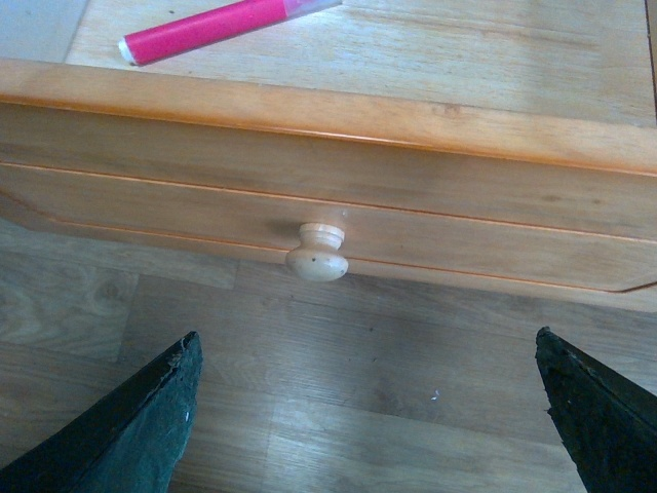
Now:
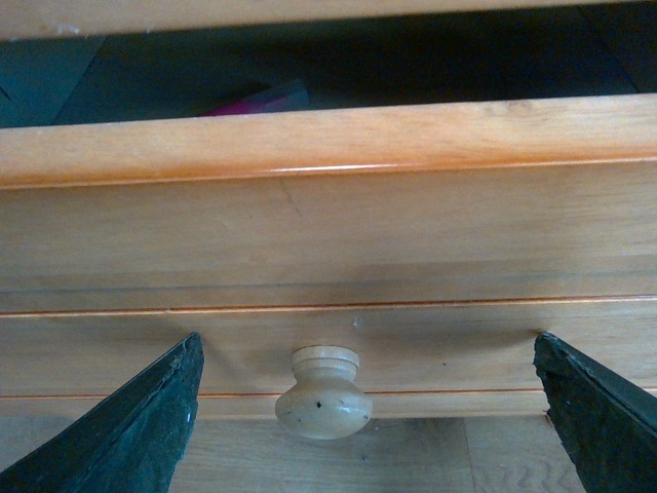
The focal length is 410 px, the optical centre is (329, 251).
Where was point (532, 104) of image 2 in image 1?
moved
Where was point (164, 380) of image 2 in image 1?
on the gripper
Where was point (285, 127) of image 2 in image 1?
moved
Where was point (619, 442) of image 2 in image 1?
on the gripper
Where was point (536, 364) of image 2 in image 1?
on the gripper
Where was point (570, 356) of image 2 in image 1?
on the gripper
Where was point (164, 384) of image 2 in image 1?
on the gripper
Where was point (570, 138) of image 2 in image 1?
moved
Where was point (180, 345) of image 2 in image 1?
on the gripper
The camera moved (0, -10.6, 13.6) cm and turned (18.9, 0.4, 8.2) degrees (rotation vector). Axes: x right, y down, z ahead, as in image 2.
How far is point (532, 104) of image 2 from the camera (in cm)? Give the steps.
Match in image 1: it moved, so can't triangulate
Depth by eye: about 6.1 cm
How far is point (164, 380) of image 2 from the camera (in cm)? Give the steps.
Match in image 1: it moves with the camera, so can't triangulate
Depth by eye: about 7.8 cm
